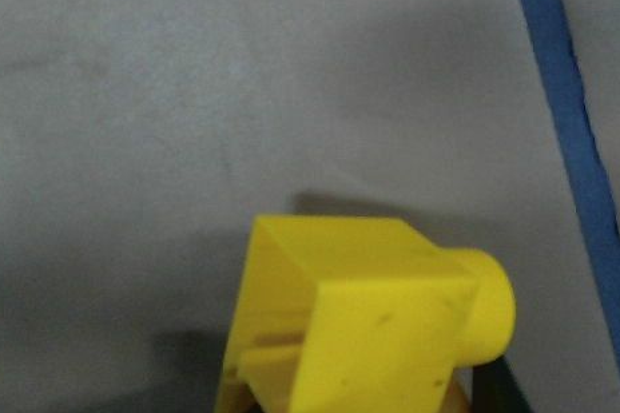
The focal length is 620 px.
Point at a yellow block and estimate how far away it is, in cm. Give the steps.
Location: (360, 353)
Edges: (232, 326), (453, 375)
Apparent span = √((453 − 232)² + (375 − 326)²) = 226 px
True span ≈ 4.7 cm
Distance = focal length × true span ÷ apparent span = 620 × 4.7 ÷ 226 = 12.9 cm
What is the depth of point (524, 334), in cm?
16.7
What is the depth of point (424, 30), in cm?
15.3
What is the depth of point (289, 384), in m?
0.119
